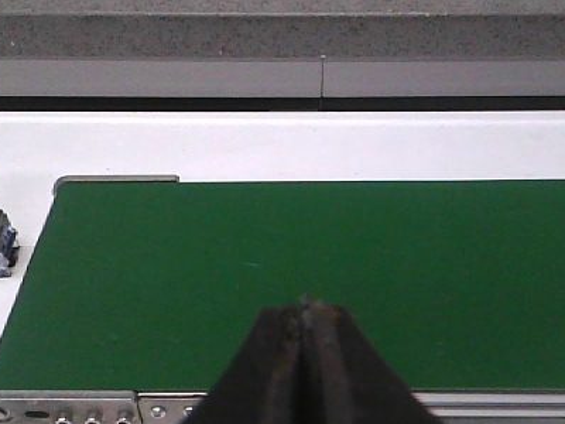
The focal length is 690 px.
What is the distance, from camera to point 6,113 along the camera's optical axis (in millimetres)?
610

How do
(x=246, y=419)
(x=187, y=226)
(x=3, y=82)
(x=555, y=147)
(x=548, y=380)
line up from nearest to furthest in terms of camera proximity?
(x=246, y=419) → (x=548, y=380) → (x=187, y=226) → (x=555, y=147) → (x=3, y=82)

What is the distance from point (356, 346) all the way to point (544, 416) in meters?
0.28

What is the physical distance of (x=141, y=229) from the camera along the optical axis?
41.4cm

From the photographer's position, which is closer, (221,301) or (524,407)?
(524,407)

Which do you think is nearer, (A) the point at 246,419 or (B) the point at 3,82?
(A) the point at 246,419

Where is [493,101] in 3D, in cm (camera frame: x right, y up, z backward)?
(18.5, 9.7, -60.2)

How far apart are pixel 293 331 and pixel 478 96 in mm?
536

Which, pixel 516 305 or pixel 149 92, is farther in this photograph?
pixel 149 92

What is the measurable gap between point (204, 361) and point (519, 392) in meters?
0.15

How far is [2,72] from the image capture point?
1.938 ft

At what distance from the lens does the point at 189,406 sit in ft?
1.11

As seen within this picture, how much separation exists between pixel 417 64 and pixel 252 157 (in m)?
0.16

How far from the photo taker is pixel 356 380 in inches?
3.52

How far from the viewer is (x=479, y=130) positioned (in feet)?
1.91

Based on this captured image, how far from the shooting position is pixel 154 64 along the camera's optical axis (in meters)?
0.58

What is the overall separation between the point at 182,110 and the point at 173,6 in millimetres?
99

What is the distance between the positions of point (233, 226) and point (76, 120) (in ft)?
0.84

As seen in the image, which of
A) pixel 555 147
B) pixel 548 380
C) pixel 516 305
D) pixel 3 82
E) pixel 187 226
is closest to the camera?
pixel 548 380

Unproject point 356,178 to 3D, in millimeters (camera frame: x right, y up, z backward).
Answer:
(58, 26, -542)

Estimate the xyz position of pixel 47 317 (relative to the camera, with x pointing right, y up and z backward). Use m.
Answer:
(-0.124, -0.055, -0.371)

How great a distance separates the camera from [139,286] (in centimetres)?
38.3

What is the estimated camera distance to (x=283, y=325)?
105 millimetres
